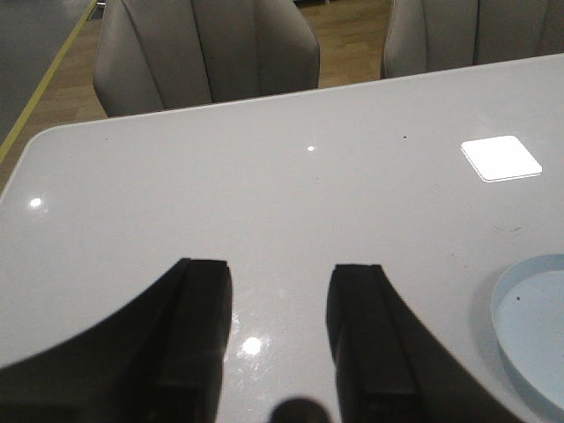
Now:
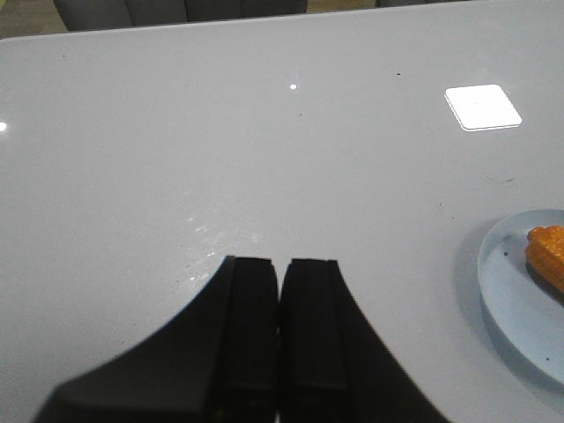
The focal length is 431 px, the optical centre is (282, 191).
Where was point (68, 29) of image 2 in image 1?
[108, 115]
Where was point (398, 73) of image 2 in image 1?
[405, 136]
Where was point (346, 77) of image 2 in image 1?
[357, 143]
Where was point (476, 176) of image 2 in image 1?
[484, 226]
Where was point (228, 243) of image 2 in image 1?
[257, 299]
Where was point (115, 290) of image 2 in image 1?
hidden
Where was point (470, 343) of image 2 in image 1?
[490, 385]
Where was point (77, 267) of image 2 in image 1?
hidden
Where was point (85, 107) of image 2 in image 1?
[126, 183]
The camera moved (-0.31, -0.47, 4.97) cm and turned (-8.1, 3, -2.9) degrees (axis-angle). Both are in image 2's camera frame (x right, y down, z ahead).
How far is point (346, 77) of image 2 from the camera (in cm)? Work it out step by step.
Same point in image 1: (357, 143)
Lens distortion: small
Corrected for the turn = (357, 143) rotated by (8.1, -3, 2.9) degrees = (339, 84)
Shift in x = 339 − 346 = -7 px, too small to triangulate
Depth by eye ≈ 61.9 cm
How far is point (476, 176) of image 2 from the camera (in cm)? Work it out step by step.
Same point in image 1: (484, 226)
Lens distortion: small
Corrected for the turn = (484, 226) rotated by (8.1, -3, 2.9) degrees = (456, 174)
Shift in x = 456 − 476 = -20 px
Pixels from centre = 456 − 282 = 174 px
Depth = (focal length × move right − pixels from centre × move ahead) / shift = (431 × (-0.31) − 174 × 4.97) / (-20) = (-133.61 − 864.78) / (-20) = -998.39 / (-20) = 49.9 cm
